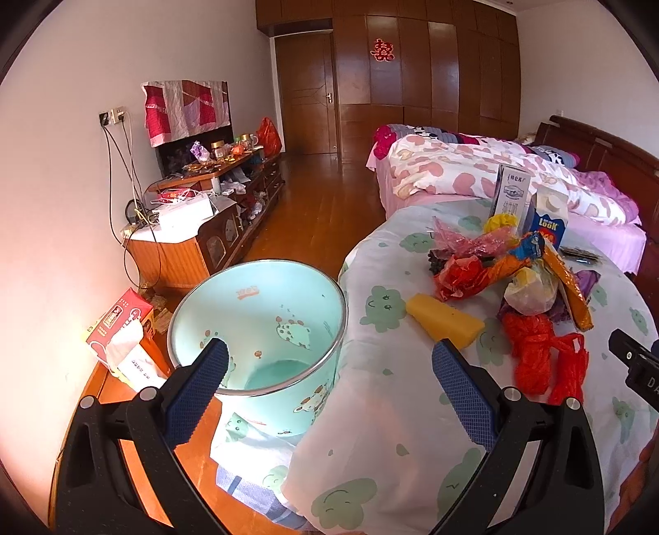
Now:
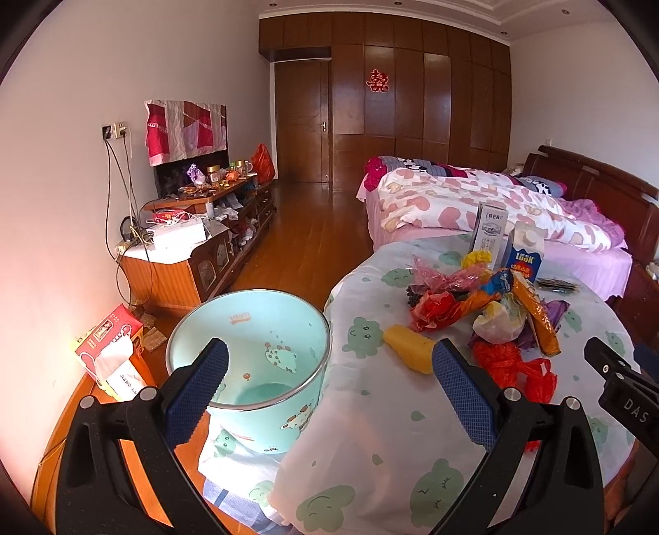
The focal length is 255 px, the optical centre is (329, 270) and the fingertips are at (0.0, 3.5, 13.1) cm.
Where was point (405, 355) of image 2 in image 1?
[430, 328]
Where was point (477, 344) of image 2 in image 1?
[508, 316]
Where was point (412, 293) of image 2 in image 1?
[435, 258]
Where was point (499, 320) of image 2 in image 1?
[532, 289]
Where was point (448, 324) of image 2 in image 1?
[475, 293]
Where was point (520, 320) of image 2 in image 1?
[552, 290]
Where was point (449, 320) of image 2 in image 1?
[476, 288]
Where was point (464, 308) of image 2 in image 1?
[492, 275]
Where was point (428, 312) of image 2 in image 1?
[455, 279]
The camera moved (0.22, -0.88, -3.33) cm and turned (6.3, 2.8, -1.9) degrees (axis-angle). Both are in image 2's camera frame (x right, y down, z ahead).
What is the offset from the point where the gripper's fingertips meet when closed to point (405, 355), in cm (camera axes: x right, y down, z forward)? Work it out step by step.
In image 1: (430, 328)
Lens distortion: too large to triangulate
Depth by eye: about 25.4 cm
Right of the camera: about 8.1 cm
Down from the camera: about 9.1 cm
From the fingertips = (right, down, depth) - fingertips = (8.1, 9.1, 25.4) - (0.0, 3.5, 13.1) = (8.1, 5.6, 12.3) cm
Between the fingers? no
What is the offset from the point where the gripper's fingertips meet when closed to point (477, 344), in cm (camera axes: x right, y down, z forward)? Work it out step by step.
In image 1: (508, 316)
Lens distortion: too large to triangulate
Depth by eye: about 25.1 cm
Right of the camera: about 17.2 cm
Down from the camera: about 8.6 cm
From the fingertips = (right, down, depth) - fingertips = (17.2, 8.6, 25.1) - (0.0, 3.5, 13.1) = (17.2, 5.1, 12.0) cm
Between the fingers? no
